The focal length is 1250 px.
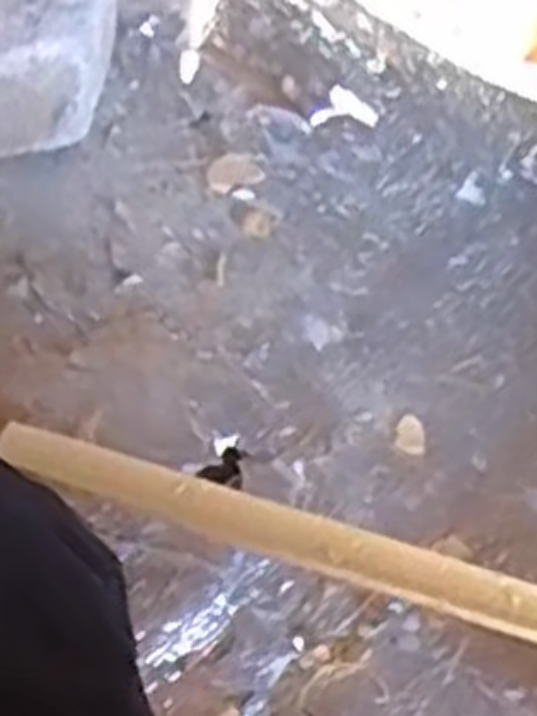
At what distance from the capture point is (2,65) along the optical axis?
0.729 metres

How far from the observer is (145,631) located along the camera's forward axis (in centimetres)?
61.8

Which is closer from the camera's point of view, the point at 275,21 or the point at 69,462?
the point at 69,462

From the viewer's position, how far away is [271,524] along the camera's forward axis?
1.999 ft

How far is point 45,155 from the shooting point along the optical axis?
2.586 ft

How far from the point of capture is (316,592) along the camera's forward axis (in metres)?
0.646

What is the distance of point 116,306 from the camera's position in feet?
2.406

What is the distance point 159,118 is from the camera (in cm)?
82.6

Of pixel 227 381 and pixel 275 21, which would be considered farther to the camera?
pixel 275 21

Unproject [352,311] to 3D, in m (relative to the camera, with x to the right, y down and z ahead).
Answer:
(0.048, -0.026, 0.752)

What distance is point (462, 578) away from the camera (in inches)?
23.63

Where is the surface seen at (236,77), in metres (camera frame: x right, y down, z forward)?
(-0.022, -0.181, 0.853)

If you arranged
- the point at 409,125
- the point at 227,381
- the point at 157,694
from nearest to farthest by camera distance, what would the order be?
1. the point at 157,694
2. the point at 227,381
3. the point at 409,125

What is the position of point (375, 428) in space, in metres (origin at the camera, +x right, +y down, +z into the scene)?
(0.060, 0.040, 0.710)

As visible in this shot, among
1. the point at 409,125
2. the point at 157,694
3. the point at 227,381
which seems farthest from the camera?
the point at 409,125

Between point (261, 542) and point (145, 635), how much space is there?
2.99 inches

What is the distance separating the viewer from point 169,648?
2.027 ft

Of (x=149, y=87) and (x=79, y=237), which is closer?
(x=79, y=237)

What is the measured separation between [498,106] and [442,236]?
0.137 meters

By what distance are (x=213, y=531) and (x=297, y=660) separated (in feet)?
0.262

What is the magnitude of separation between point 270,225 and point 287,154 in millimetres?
54

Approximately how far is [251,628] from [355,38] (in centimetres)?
43.7

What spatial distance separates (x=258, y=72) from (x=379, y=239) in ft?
0.519
